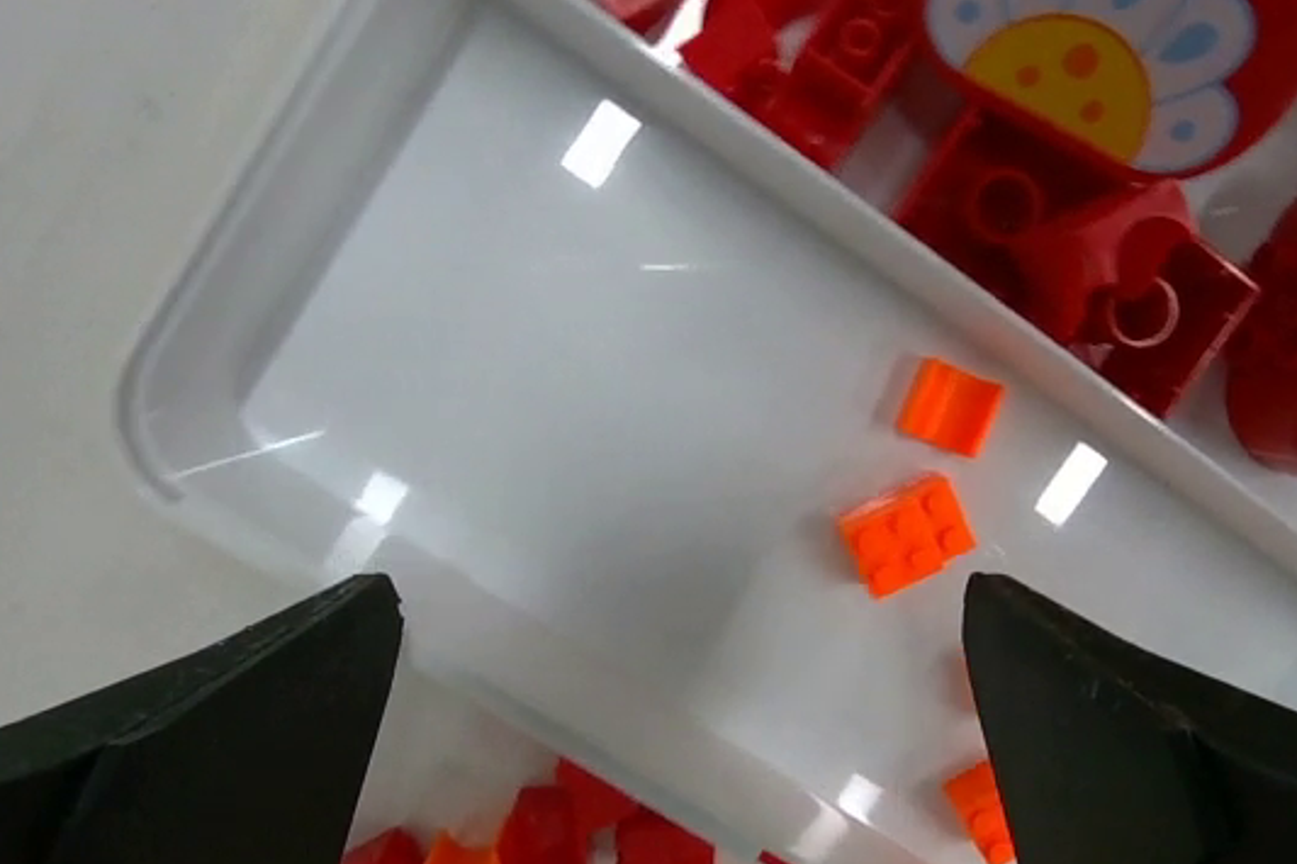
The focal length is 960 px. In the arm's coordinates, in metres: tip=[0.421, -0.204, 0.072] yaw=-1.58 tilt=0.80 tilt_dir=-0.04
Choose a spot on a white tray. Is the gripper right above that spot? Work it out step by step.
White tray: pixel (473, 366)
Spot straight below the gripper: (675, 547)
Gap right in the picture ≈ -0.040 m
Gap up in the picture ≈ 0.038 m
Picture right, in the arm's axes = (cos(yaw), sin(yaw)) = (cos(-1.58), sin(-1.58)) = (-0.009, -1.000)
Picture up, in the arm's axes = (-sin(yaw), cos(yaw)) = (1.000, -0.009)
Move = gap right × picture right + gap up × picture up = -0.040 × (-0.009, -1.000) + 0.038 × (1.000, -0.009) = (0.038, 0.040) m
Goal = tip + move = (0.421, -0.204) + (0.038, 0.040) = (0.459, -0.164) m
Length of the move = √(0.038² + 0.040²) = 0.055 m
Lined up (within 0.02 m)? 0.055 ≥ 0.02, so no
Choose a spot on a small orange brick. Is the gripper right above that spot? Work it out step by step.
Small orange brick: pixel (950, 410)
Spot straight below the gripper: (675, 547)
Gap right in the picture ≈ 0.056 m
Gap up in the picture ≈ 0.028 m
Picture right, in the arm's axes = (cos(yaw), sin(yaw)) = (cos(-1.58), sin(-1.58)) = (-0.009, -1.000)
Picture up, in the arm's axes = (-sin(yaw), cos(yaw)) = (1.000, -0.009)
Move = gap right × picture right + gap up × picture up = 0.056 × (-0.009, -1.000) + 0.028 × (1.000, -0.009) = (0.027, -0.056) m
Goal = tip + move = (0.421, -0.204) + (0.027, -0.056) = (0.448, -0.260) m
Length of the move = √(0.027² + (-0.056)²) = 0.062 m
Lined up (within 0.02 m)? 0.062 ≥ 0.02, so no
